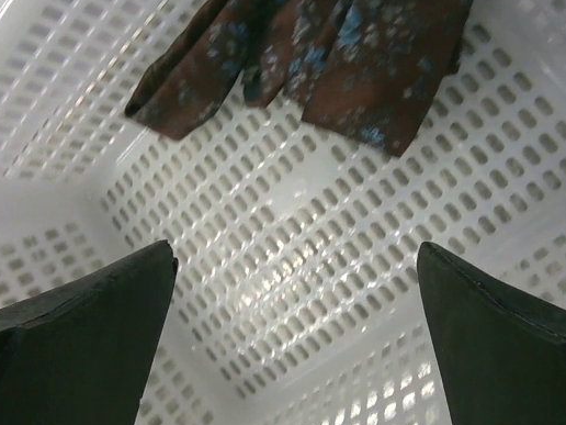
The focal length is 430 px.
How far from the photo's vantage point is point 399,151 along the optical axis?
0.197 m

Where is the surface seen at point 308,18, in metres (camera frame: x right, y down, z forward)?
(0.011, -0.084, 0.183)

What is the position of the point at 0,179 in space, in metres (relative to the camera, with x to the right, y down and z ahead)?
(-0.161, -0.019, 0.255)

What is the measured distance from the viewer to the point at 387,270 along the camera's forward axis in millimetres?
241

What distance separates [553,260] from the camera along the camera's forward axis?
18.8 centimetres

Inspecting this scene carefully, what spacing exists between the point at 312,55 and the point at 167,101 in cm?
9.1

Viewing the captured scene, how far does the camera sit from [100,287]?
10.3 cm

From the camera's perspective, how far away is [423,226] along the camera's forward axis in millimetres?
230

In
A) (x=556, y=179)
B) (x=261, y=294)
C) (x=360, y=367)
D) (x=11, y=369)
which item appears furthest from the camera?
(x=261, y=294)

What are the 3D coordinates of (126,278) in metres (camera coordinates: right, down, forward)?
(-0.040, 0.017, 0.114)

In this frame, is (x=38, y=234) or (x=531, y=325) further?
(x=38, y=234)

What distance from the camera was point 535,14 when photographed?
18.3 centimetres

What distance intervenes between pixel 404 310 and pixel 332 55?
0.475ft

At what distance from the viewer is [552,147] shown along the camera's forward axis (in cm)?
20.1

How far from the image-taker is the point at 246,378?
0.286 meters

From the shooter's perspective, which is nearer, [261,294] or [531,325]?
[531,325]

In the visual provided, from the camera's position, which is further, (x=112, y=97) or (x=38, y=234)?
(x=38, y=234)

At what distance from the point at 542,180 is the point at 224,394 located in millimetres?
233

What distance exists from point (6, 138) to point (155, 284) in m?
0.155

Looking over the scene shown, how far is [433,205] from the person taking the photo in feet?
0.741

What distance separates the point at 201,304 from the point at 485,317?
22.3 centimetres

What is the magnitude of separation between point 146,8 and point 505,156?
192mm

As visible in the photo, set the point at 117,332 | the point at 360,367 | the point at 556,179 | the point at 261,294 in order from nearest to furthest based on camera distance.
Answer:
the point at 117,332 < the point at 556,179 < the point at 360,367 < the point at 261,294
